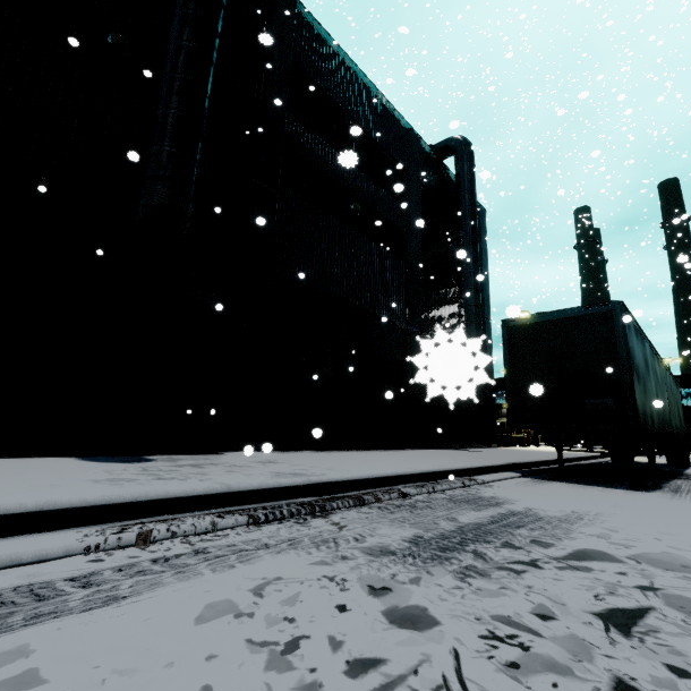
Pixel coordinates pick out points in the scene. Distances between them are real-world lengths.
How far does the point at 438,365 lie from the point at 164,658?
167cm

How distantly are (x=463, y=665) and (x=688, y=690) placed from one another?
0.85m

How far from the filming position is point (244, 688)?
1.32m

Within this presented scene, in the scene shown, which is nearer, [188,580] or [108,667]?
[108,667]

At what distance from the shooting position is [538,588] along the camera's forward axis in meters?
2.32

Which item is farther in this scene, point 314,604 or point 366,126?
point 366,126

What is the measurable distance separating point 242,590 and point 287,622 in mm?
430

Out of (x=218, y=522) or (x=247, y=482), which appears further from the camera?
(x=247, y=482)

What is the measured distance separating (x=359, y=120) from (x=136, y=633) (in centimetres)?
1672

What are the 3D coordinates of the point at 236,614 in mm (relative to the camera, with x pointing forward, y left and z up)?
(1815, 547, -1344)

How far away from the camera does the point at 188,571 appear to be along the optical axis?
2.31 meters

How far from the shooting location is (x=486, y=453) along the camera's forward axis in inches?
553

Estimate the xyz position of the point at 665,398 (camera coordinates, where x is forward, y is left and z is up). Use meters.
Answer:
(12.60, -10.93, -1.80)

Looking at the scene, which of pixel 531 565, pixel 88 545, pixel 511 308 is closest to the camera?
pixel 88 545

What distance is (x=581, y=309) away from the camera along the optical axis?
28.6 feet

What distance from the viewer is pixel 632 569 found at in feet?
9.10

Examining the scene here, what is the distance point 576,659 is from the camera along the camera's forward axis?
1.62 m

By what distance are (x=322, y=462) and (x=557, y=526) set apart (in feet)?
13.6

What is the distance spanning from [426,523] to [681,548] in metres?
2.30

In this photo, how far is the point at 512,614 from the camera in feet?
6.49

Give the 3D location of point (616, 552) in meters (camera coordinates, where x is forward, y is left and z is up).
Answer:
(3.19, -2.34, -1.79)

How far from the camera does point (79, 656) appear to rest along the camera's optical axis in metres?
1.44

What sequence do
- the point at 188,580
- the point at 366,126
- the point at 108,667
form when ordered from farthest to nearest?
the point at 366,126
the point at 188,580
the point at 108,667
